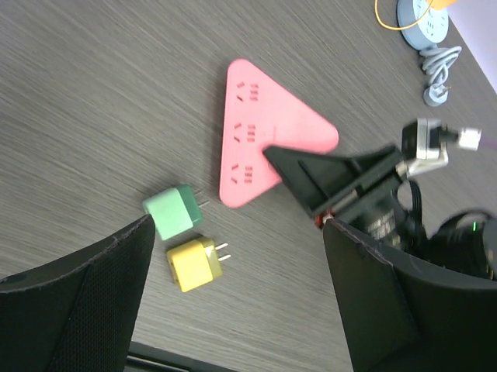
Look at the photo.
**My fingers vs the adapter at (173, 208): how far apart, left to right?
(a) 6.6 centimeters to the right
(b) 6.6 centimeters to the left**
b

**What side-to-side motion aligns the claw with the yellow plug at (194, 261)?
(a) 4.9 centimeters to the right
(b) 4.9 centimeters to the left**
b

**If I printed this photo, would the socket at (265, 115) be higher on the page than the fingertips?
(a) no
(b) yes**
b

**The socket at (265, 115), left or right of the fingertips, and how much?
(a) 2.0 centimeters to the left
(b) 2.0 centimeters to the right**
b

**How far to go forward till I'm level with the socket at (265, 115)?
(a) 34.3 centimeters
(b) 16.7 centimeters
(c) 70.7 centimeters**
b

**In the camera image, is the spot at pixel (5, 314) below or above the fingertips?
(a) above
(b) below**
b

